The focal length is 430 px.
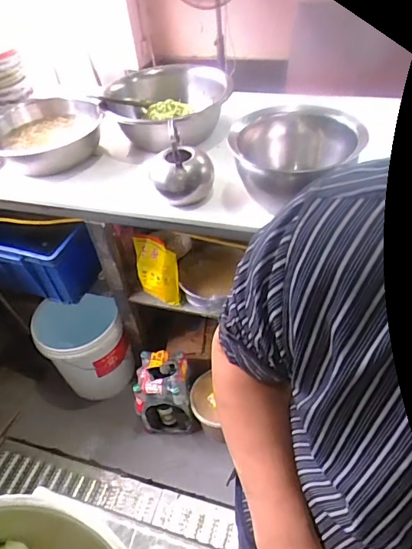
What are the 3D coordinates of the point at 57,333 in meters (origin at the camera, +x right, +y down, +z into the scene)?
(-0.495, 0.198, 1.430)

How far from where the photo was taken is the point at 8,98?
1515mm

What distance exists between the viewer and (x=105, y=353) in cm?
150.0

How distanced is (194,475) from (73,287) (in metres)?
0.765

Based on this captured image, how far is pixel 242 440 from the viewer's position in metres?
0.450

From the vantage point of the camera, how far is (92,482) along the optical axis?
4.900 ft

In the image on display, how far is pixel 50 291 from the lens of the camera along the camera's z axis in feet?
4.603

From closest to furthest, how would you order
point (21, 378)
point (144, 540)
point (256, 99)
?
1. point (144, 540)
2. point (256, 99)
3. point (21, 378)

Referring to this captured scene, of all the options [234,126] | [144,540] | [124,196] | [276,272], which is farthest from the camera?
[124,196]

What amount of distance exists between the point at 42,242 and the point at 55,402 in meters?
0.663

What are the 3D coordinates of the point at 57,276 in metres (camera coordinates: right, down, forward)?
(-0.473, 0.006, 1.359)

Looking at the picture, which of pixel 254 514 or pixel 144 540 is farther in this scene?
pixel 144 540

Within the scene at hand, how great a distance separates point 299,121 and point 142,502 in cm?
128.9

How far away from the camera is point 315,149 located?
1.096 metres

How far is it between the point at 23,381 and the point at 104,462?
0.530 m

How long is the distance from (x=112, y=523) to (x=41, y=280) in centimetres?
90.1

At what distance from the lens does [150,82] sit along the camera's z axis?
4.766 feet

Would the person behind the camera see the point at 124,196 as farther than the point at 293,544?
Yes

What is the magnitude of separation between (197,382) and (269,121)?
0.875 m

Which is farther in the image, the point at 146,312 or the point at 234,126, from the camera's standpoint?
the point at 146,312

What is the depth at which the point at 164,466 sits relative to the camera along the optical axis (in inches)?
58.96

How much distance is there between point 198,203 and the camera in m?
1.088

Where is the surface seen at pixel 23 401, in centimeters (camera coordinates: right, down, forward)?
(-74.5, 51.7, 174.5)
